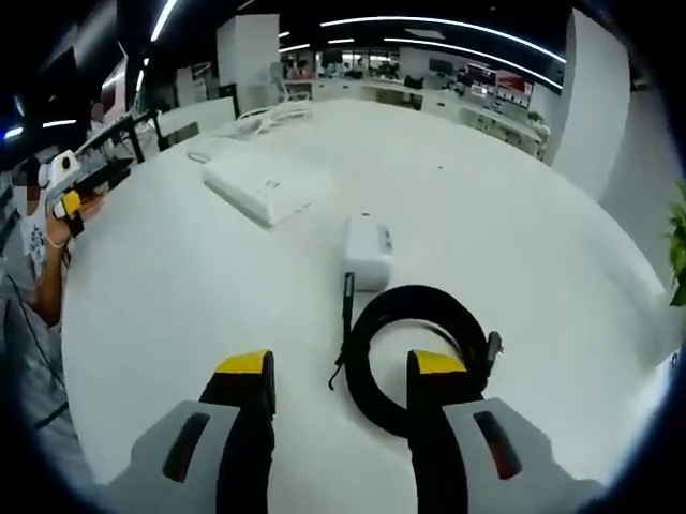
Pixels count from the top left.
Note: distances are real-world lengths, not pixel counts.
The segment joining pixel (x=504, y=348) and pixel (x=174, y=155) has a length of 29 inches.
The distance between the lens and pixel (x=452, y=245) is 8 inches.
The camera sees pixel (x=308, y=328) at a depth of 6 inches.
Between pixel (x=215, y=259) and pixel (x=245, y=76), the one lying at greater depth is pixel (x=245, y=76).
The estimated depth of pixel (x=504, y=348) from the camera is 5 inches.
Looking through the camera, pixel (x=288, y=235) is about 8 inches away.
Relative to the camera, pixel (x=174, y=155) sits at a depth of 17 inches.
